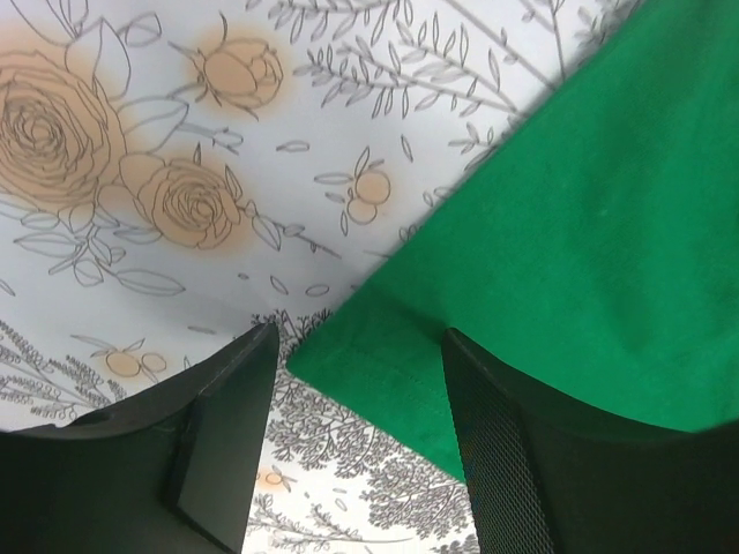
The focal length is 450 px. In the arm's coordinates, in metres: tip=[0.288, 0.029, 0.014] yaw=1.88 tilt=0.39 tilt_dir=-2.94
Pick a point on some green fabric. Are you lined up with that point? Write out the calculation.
Green fabric: at (583, 256)
Spot straight below the gripper: (356, 332)
Offset right in the image: about 0.070 m
Offset up in the image: about 0.027 m
Image right, in the arm's axes = (cos(yaw), sin(yaw)) = (cos(1.88), sin(1.88)) = (-0.304, 0.953)
Image up, in the arm's axes = (-sin(yaw), cos(yaw)) = (-0.953, -0.304)
Move = offset right * image right + offset up * image up = 0.070 * (-0.304, 0.953) + 0.027 * (-0.953, -0.304) = (-0.047, 0.059) m
New position = tip + move = (0.288, 0.029) + (-0.047, 0.059) = (0.241, 0.088) m
Length of the move = sqrt((-0.047)^2 + 0.059^2) = 0.075 m
Lined up (within 0.02 m)? 0.075 >= 0.02, so no
